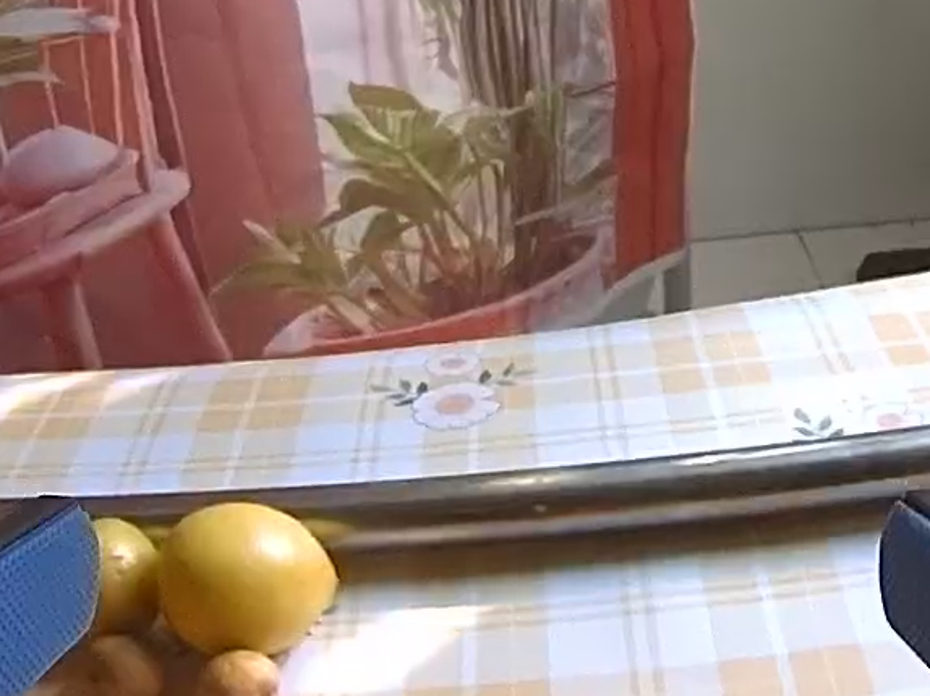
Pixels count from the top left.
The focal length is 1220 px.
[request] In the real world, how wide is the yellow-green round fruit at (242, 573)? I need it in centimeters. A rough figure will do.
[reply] about 6 cm
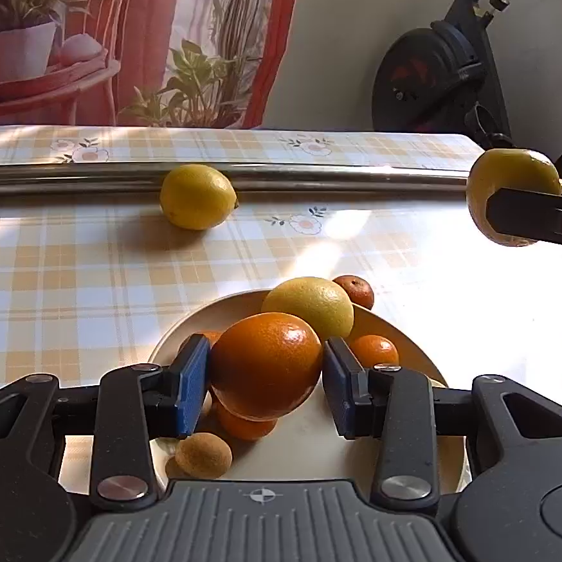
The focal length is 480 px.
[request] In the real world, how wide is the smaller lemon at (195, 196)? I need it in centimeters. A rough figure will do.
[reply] about 6 cm
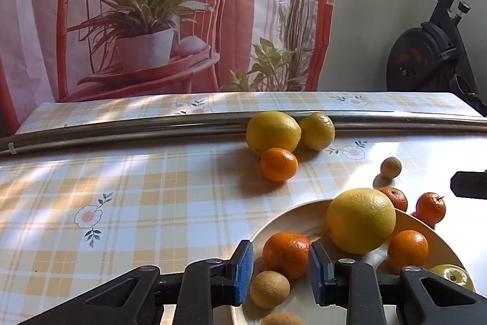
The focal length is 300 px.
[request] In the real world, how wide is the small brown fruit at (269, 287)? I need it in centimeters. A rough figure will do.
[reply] about 3 cm
